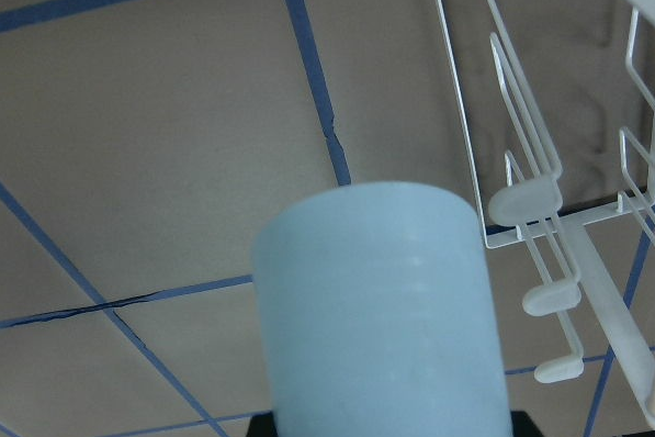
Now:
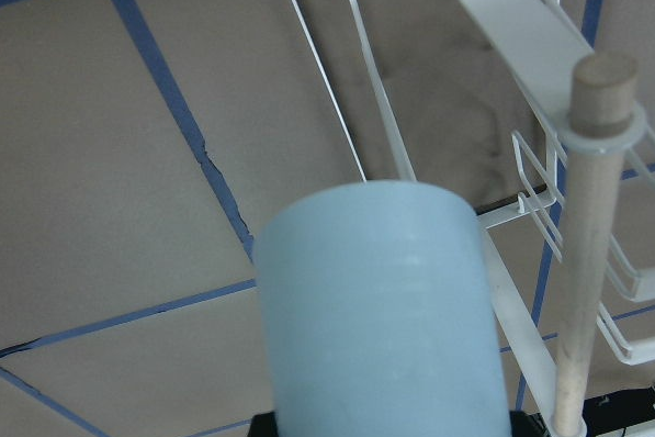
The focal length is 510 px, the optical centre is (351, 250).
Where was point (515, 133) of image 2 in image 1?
[622, 130]
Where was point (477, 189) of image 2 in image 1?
[578, 185]
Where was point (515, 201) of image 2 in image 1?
[613, 201]
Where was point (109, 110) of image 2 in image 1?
[259, 81]
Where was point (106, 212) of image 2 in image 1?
[238, 176]
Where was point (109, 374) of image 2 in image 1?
[208, 336]
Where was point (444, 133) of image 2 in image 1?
[553, 125]
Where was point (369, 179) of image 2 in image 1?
[475, 165]
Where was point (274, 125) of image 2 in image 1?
[397, 106]
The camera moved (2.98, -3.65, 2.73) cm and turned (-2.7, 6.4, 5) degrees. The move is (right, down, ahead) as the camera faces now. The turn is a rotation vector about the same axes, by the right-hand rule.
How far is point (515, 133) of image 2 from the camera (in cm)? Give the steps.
In image 1: (622, 130)
Lens distortion: small
Corrected for the turn = (622, 130) rotated by (2.7, -6.4, -5) degrees = (544, 91)
Parallax in y = 91 - 133 = -42 px
Pixels from centre = 91 - 250 = -159 px
Depth = (focal length * move down - pixels from centre * move ahead) / parallax = (510 * (-3.65) - (-159) * 2.73) / (-42) = (-1861.5 - (-434.07)) / (-42) = -1427.43 / (-42) = 34.0 cm
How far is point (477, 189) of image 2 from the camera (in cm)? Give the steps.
In image 1: (578, 185)
Lens distortion: small
Corrected for the turn = (578, 185) rotated by (2.7, -6.4, -5) degrees = (507, 147)
Parallax in y = 147 - 189 = -42 px
Pixels from centre = 147 - 250 = -103 px
Depth = (focal length * move down - pixels from centre * move ahead) / parallax = (510 * (-3.65) - (-103) * 2.73) / (-42) = (-1861.5 - (-281.19)) / (-42) = -1580.31 / (-42) = 37.6 cm
